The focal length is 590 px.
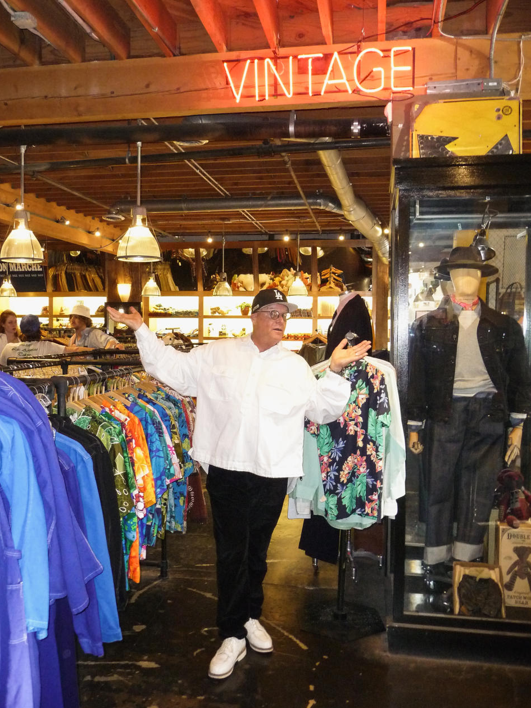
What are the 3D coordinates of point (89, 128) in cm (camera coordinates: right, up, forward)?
(-134, 172, 450)

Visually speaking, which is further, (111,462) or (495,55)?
(495,55)

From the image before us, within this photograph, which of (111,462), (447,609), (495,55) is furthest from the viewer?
(495,55)

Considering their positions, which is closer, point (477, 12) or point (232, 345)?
point (232, 345)

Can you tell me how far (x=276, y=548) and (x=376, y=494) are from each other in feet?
5.36

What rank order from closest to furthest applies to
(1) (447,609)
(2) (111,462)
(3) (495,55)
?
(2) (111,462) < (1) (447,609) < (3) (495,55)

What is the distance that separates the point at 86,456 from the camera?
7.25 feet

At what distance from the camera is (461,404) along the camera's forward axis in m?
3.22

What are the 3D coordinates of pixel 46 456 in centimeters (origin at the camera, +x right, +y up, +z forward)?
(-67, -31, 180)

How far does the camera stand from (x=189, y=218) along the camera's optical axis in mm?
10292

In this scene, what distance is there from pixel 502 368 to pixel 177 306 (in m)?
10.0

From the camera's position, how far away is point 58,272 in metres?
12.5

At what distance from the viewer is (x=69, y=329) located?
1137 cm

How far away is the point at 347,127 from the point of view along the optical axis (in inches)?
166

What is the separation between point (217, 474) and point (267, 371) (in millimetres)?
546

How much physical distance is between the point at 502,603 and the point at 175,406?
7.01 ft

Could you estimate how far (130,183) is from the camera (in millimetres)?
7888

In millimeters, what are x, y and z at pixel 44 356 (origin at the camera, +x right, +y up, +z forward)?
(-1899, -19, 5058)

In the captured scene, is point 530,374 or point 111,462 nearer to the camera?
point 111,462

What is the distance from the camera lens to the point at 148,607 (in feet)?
11.2

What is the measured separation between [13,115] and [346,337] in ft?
10.0

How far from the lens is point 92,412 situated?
286 centimetres

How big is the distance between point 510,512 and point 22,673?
256 cm
